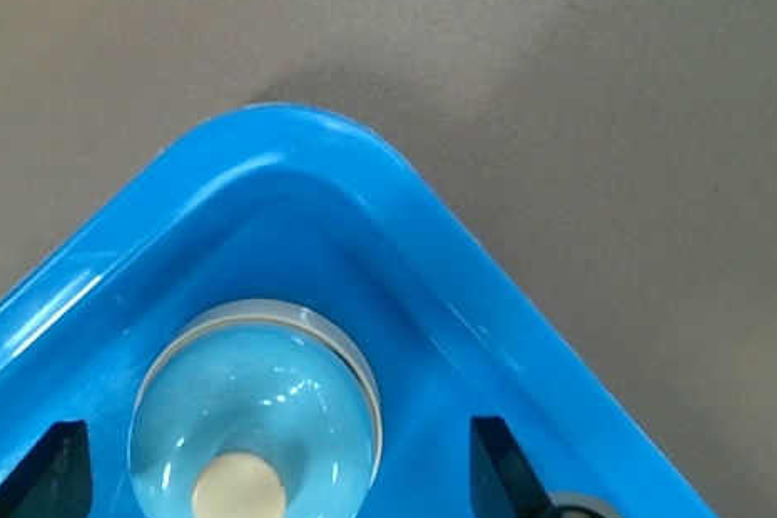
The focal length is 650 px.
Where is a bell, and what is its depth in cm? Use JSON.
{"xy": [256, 460], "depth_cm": 13.4}
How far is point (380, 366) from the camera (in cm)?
17.2
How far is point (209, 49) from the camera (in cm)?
16.9
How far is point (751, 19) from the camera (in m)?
0.16
